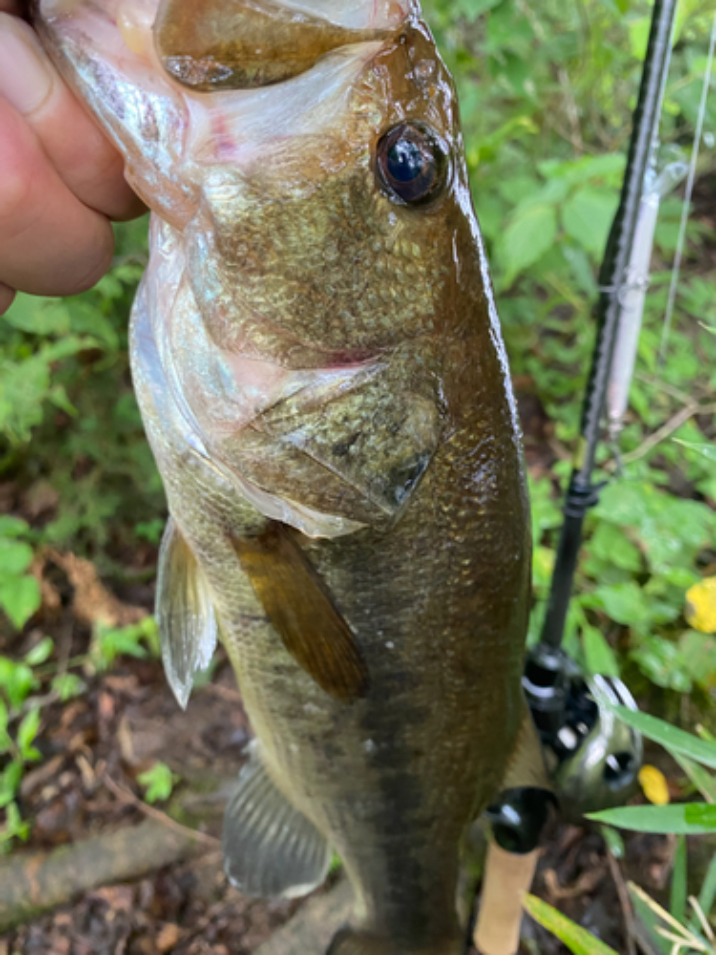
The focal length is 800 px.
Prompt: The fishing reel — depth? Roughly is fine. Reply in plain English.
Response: Estimated at 37 centimetres.

